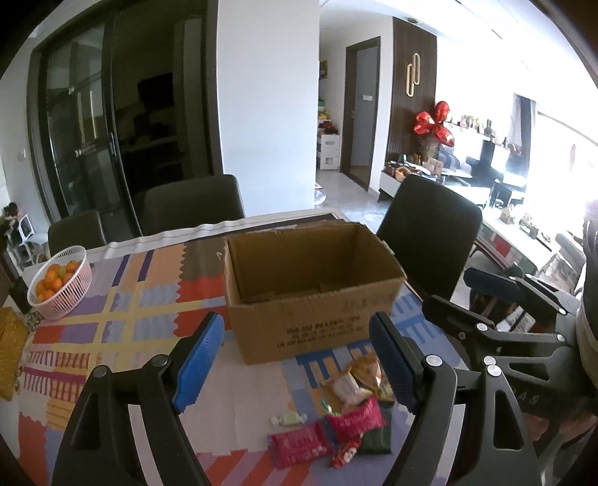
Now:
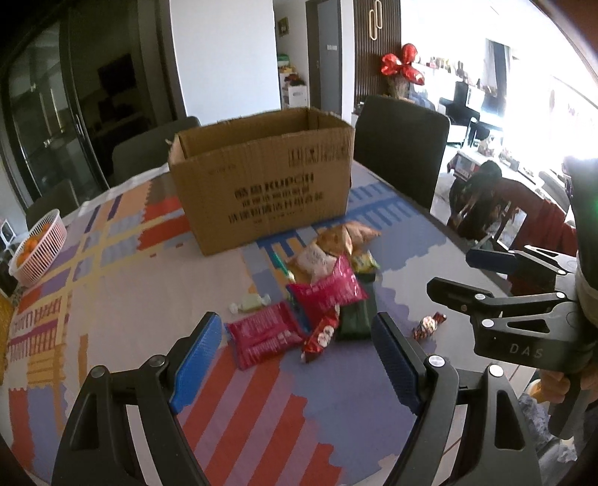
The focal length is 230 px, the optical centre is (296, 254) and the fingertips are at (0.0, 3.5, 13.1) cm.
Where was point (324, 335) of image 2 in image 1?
[349, 454]
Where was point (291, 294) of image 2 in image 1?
[327, 421]
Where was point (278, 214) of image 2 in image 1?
[320, 340]
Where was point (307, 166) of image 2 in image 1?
[356, 310]
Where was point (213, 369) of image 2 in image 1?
[254, 467]
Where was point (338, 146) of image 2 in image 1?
[388, 294]
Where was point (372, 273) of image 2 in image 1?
[392, 400]
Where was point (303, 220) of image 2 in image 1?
[341, 342]
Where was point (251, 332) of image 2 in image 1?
[290, 445]
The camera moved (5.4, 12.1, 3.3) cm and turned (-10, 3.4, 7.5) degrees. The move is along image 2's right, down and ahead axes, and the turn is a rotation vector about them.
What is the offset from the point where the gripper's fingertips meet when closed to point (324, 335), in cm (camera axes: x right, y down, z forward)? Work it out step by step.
Match in image 1: (349, 454)
Lens distortion: too large to triangulate
Depth by eye ≈ 20.6 cm
Right of the camera ≈ 2.7 cm
Down from the camera ≈ 7.6 cm
Offset = (right, down, depth) − fingertips = (2.7, 7.6, 20.6) − (0.0, 3.5, 13.1) = (2.7, 4.1, 7.5) cm
Between the fingers? no
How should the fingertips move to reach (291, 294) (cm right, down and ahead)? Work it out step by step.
Match in image 1: (327, 421)
Lens distortion: too large to triangulate
Depth by eye ≈ 23.8 cm
Right of the camera = (x − centre x) × depth ÷ focal length = (291 − 296) × 23.8 ÷ 230 = -0.5 cm
Down from the camera = (y − centre y) × depth ÷ focal length = (294 − 254) × 23.8 ÷ 230 = 4.1 cm
Offset = (right, down, depth) − fingertips = (-0.5, 4.1, 23.8) − (0.0, 3.5, 13.1) = (-0.5, 0.6, 10.7) cm
Between the fingers? no
